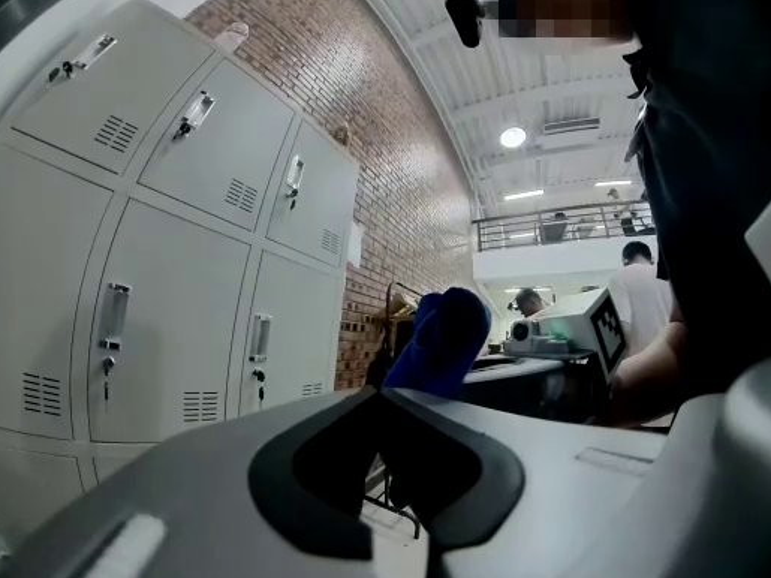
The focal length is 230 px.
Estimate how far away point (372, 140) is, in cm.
172.0
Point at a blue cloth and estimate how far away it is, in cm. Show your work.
Pixel: (452, 321)
Endpoints: (414, 332), (473, 359)
Size in the image = sqrt((473 - 414)^2 + (359 - 332)^2) = 65 px
Real size: about 3.3 cm
Distance from the camera = focal length * real size / size in the image = 230 * 3.3 / 65 = 11.7 cm
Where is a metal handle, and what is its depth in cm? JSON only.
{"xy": [262, 321], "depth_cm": 47.6}
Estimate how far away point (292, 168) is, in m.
0.565
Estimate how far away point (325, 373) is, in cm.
61.9
